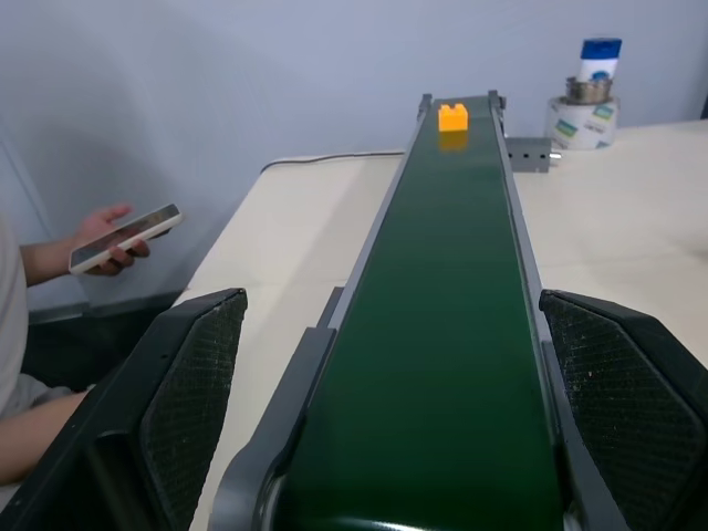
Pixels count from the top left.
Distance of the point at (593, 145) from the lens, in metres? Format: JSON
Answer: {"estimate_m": 0.580}
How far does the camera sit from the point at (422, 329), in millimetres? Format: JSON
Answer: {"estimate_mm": 170}
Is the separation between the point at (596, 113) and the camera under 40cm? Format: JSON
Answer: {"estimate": false}
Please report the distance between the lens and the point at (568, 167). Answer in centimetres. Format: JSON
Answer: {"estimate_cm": 53.6}
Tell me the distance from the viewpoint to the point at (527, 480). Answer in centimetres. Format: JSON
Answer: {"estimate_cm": 10.5}
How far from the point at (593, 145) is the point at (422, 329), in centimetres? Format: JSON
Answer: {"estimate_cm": 53.8}
